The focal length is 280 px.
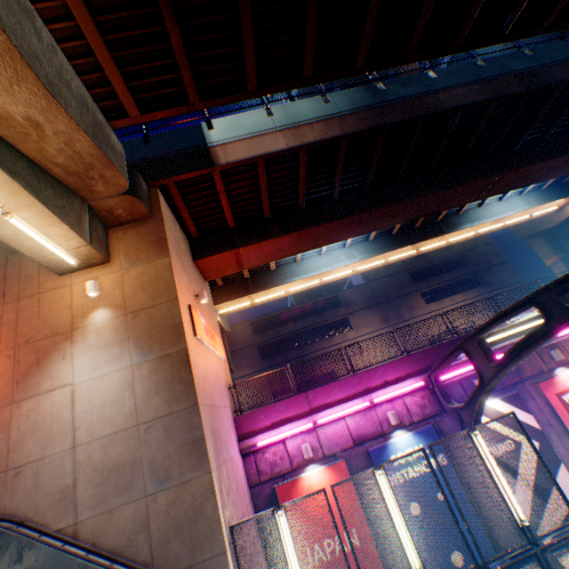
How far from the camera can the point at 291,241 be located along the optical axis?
1400cm

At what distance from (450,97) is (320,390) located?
44.1 feet

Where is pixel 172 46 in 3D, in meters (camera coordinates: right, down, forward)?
(-2.84, -6.01, 7.18)

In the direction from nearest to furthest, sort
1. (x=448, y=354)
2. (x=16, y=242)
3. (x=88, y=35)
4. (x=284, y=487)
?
1. (x=88, y=35)
2. (x=16, y=242)
3. (x=448, y=354)
4. (x=284, y=487)

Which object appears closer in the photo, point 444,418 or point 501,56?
point 444,418

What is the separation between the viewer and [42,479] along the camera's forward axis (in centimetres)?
654

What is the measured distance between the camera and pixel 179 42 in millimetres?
6930

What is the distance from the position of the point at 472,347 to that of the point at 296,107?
11.1 m

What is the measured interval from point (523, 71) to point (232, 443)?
19.7 meters

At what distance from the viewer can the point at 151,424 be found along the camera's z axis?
22.9 feet

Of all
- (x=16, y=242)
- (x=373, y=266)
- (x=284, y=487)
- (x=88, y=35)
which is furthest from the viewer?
(x=373, y=266)

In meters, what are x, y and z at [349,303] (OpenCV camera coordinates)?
(7.97, 2.33, 34.72)

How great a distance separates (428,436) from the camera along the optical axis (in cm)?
1041

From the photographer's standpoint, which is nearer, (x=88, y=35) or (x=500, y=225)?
(x=88, y=35)

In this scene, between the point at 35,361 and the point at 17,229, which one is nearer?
the point at 17,229

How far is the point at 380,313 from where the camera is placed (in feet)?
112

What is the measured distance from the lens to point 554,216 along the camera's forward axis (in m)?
23.1

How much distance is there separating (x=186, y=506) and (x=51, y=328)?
598cm

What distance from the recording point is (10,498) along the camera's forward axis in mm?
6395

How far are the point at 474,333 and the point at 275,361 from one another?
26134 millimetres

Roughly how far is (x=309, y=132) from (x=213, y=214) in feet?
17.7

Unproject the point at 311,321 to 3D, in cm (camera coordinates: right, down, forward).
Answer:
(323, 439, 3384)

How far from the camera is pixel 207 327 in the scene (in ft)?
35.6
